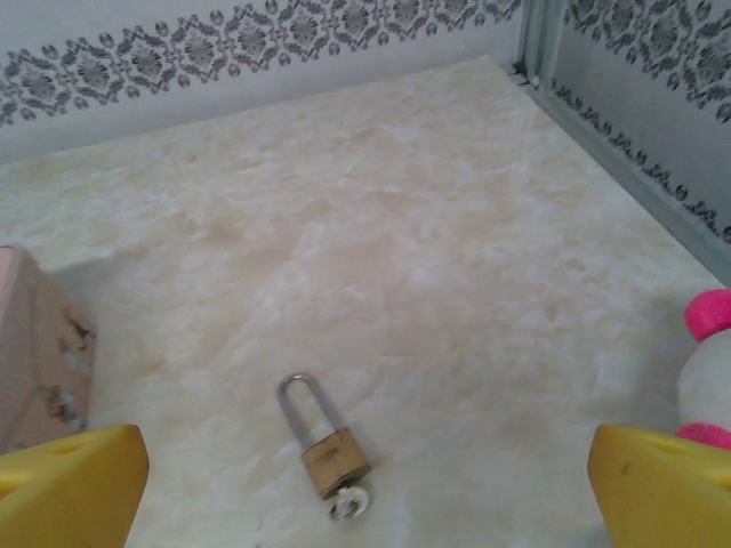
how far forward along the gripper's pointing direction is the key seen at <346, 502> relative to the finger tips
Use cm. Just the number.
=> 9.0
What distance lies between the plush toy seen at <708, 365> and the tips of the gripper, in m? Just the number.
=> 0.188
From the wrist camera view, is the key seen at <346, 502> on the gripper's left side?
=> yes
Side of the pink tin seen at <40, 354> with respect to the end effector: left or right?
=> left
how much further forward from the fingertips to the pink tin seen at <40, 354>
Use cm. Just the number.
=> 14.4
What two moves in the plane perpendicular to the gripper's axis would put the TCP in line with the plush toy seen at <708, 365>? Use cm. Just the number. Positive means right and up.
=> 15.5, -5.0
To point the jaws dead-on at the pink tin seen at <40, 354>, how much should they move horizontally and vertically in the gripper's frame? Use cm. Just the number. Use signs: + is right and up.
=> -18.7, -7.8
